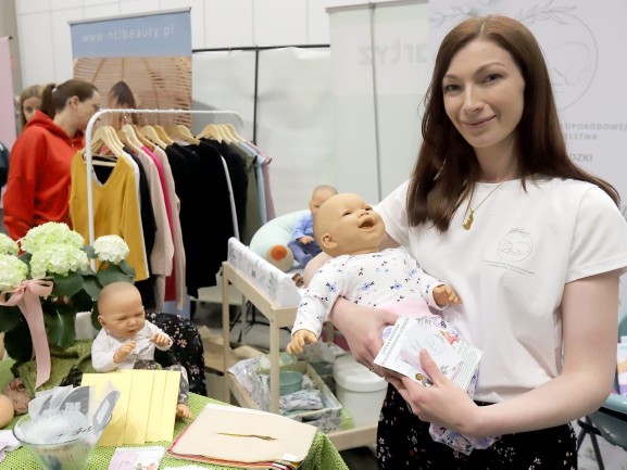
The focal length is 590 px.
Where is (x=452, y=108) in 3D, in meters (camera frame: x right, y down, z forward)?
(0.26, -0.24, 1.10)

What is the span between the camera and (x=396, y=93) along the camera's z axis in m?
3.12

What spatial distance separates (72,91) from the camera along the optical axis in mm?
3099

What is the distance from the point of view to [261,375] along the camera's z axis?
253 cm

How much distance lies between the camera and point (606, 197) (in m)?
1.02

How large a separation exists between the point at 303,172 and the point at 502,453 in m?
3.18

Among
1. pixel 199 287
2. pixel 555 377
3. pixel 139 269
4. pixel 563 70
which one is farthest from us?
pixel 199 287

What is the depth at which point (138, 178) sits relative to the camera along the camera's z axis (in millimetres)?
2802

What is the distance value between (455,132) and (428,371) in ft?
1.64

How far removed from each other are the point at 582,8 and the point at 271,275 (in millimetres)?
1534

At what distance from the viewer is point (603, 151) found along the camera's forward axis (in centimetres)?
225

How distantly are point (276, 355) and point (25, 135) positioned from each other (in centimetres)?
178

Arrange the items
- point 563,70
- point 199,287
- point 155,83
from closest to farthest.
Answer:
point 563,70 < point 199,287 < point 155,83

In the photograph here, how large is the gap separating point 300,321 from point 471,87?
0.63 metres

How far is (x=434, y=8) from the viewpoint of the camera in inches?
102

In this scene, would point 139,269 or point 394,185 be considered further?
point 394,185

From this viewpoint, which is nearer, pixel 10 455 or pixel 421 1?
pixel 10 455

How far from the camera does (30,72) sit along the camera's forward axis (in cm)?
589

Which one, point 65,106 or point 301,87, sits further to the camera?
point 301,87

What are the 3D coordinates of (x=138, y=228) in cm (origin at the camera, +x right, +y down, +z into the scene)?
(-83, -3, 278)

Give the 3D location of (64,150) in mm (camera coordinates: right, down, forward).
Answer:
(-1291, -440, 3041)

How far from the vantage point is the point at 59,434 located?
3.81 feet

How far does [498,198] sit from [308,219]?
6.30ft
